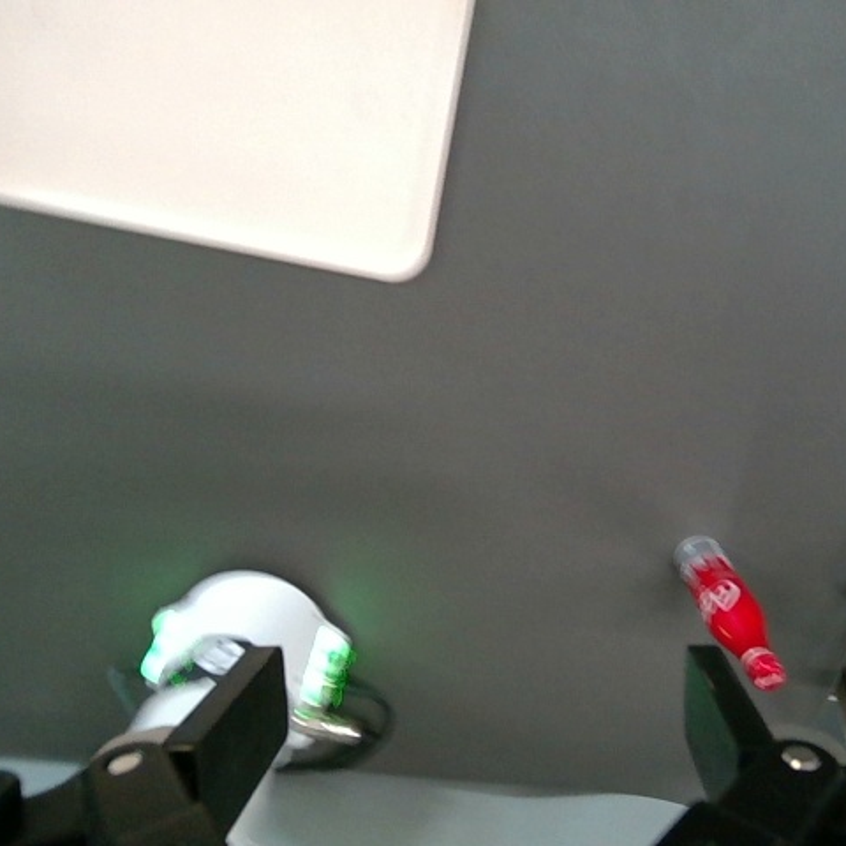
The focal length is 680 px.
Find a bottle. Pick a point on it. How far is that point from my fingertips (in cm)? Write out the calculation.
Where the fingertips would meet: at (478, 657), depth ≈ 15.5 cm
Bottle: at (730, 608), depth ≈ 61.3 cm
Forward = object depth - fingertip depth = 61.3 - 15.5 = 45.8 cm
Right of the fingertips ≈ 20.0 cm
Down from the fingertips ≈ 11.4 cm
Straight-line distance = √(forward² + right² + down²) = √(45.8² + 20.0² + 11.4²) = 51.3 cm
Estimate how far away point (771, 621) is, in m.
0.774
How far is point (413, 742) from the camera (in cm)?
78.1
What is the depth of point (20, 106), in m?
0.498
